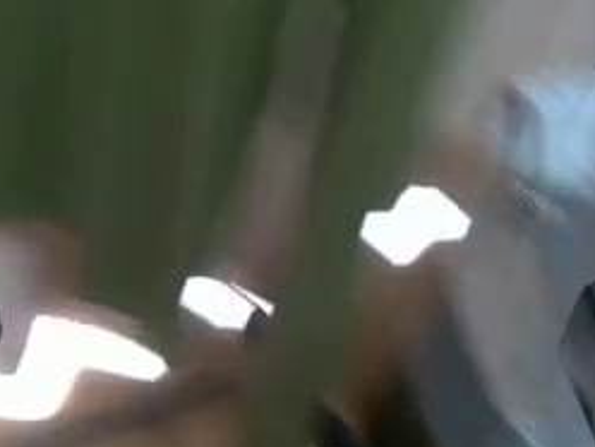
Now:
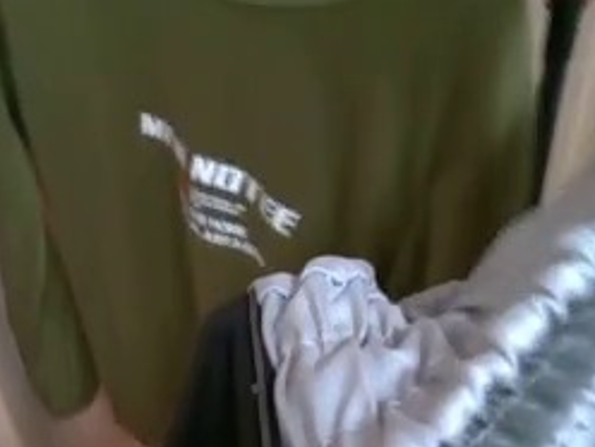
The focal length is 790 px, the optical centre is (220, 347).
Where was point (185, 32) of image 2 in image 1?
out of view
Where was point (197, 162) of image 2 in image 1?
out of view
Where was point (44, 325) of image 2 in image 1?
out of view
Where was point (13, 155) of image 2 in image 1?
out of view
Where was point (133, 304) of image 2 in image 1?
out of view
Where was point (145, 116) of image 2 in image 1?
out of view
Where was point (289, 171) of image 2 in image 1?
out of view
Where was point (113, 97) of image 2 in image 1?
out of view
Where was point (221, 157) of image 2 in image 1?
out of view
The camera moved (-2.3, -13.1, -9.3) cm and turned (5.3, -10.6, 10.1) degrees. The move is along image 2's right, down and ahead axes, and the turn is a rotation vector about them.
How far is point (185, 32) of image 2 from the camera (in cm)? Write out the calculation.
In image 1: out of view, so can't triangulate
Depth ≈ 48.3 cm
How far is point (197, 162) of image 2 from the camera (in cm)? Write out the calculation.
In image 1: out of view, so can't triangulate
Depth ≈ 54.8 cm
